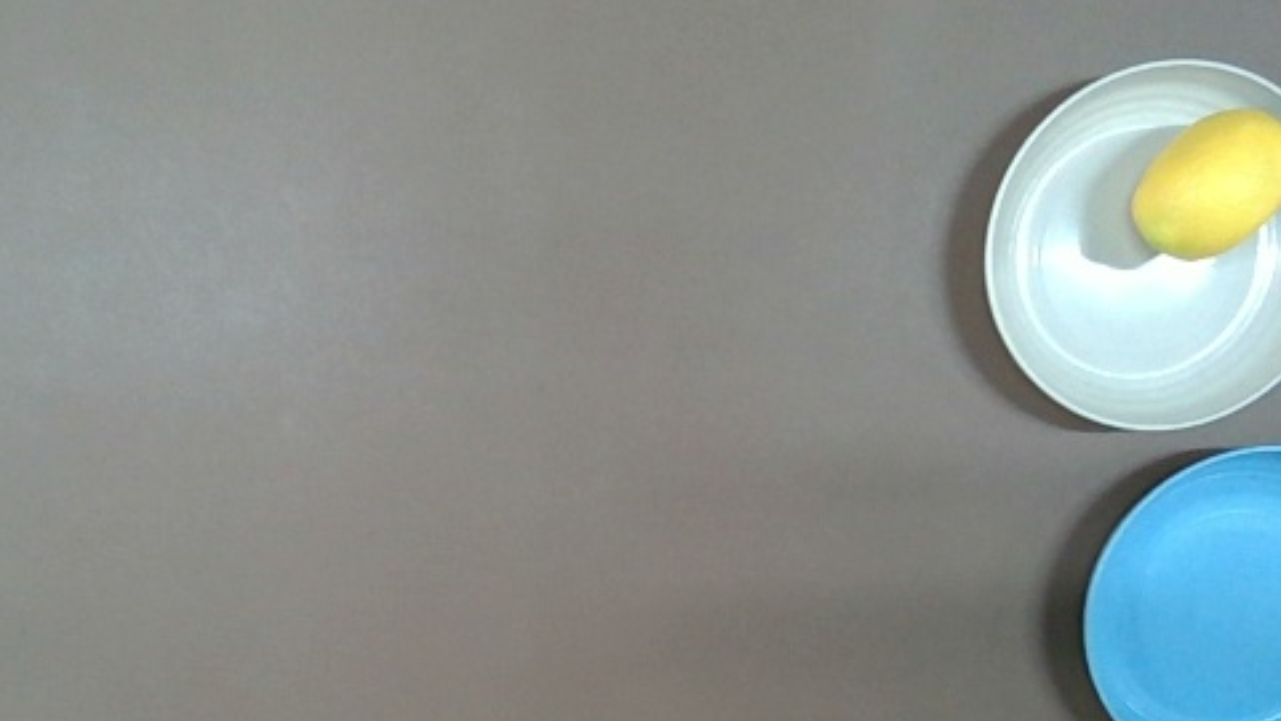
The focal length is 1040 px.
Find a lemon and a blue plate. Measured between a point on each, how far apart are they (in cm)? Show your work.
Lemon: pixel (1220, 180), depth: about 51.3 cm
Blue plate: pixel (1226, 594), depth: about 60.0 cm
Offset in the image plane: about 22.4 cm
Depth offset = 60.0 - 51.3 = 8.7 cm
Distance = sqrt(offset in the image plane^2 + depth offset^2) = sqrt(22.4^2 + 8.7^2) = 24.0 cm
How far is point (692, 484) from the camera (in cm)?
60.2
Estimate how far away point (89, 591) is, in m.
0.614
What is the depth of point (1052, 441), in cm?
59.6
